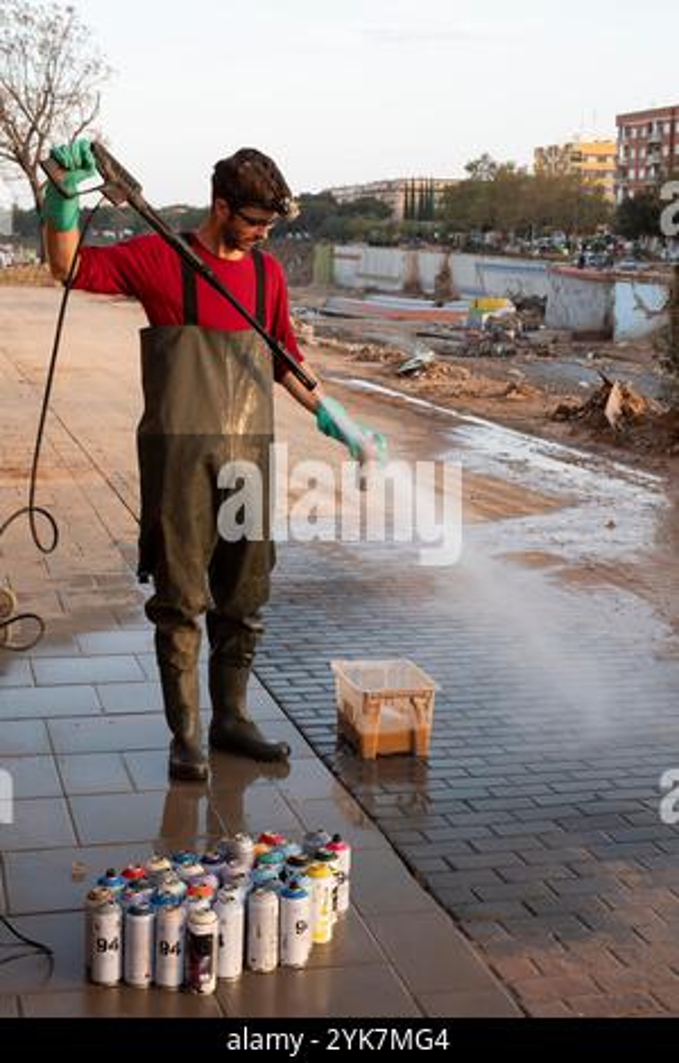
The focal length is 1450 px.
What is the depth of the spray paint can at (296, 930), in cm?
388.9
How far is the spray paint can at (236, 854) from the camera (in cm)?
416.0
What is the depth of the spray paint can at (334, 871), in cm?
410.9
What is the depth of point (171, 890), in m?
3.84
